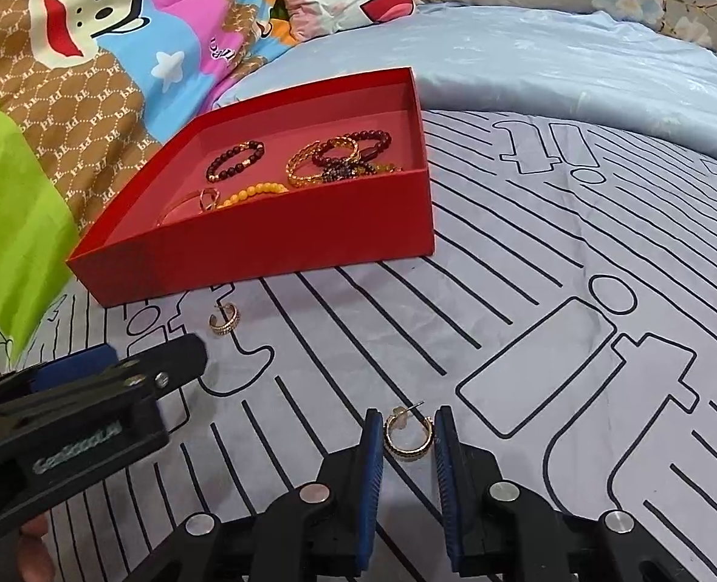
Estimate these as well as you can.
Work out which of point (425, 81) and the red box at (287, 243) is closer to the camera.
the red box at (287, 243)

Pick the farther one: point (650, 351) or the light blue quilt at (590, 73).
the light blue quilt at (590, 73)

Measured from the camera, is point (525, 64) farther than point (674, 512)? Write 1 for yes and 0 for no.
1

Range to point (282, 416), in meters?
roughly 0.146 meters

